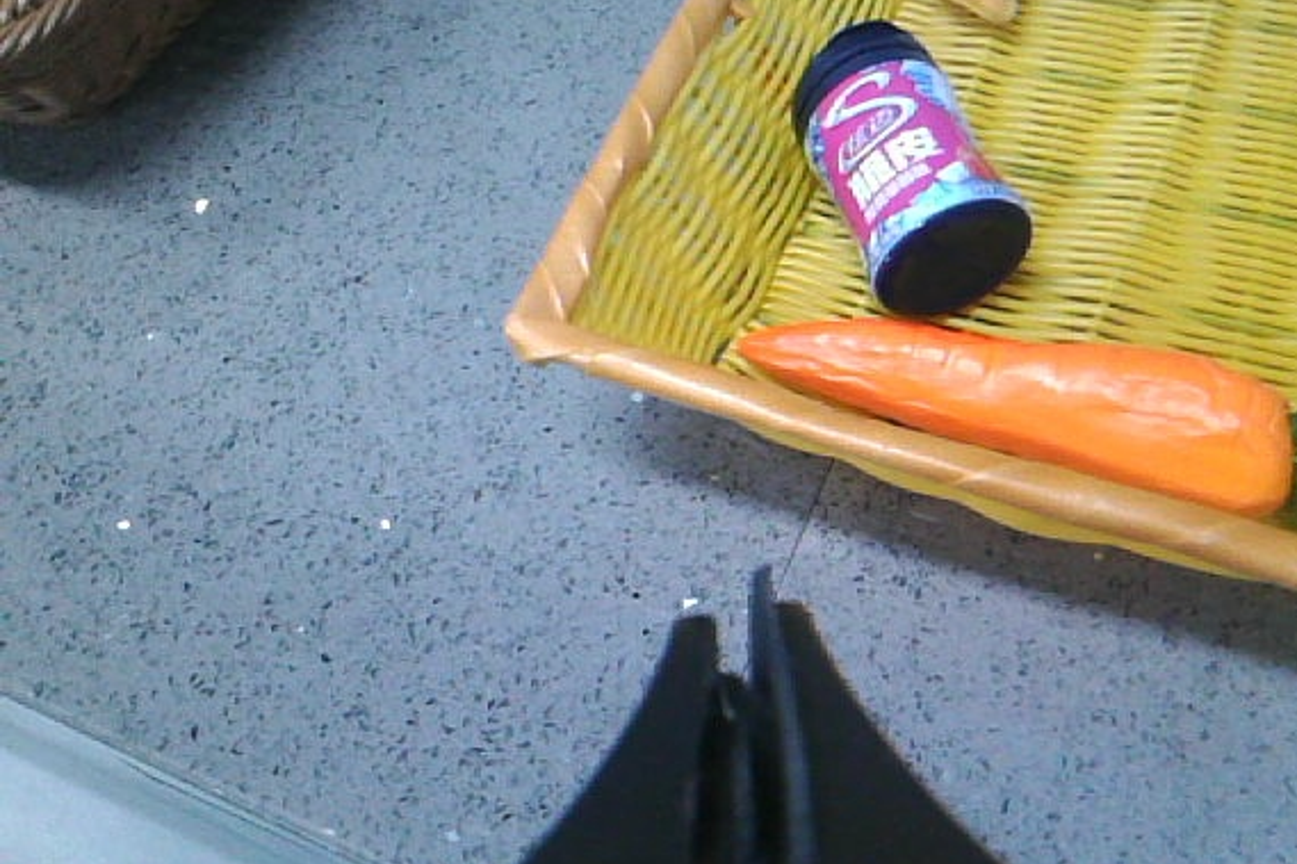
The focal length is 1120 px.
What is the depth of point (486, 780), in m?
0.274
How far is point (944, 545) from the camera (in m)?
0.305
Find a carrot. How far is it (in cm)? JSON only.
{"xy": [1152, 418], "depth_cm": 27.3}
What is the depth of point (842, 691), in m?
0.094
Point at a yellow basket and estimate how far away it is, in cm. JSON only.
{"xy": [1247, 235], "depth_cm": 35.3}
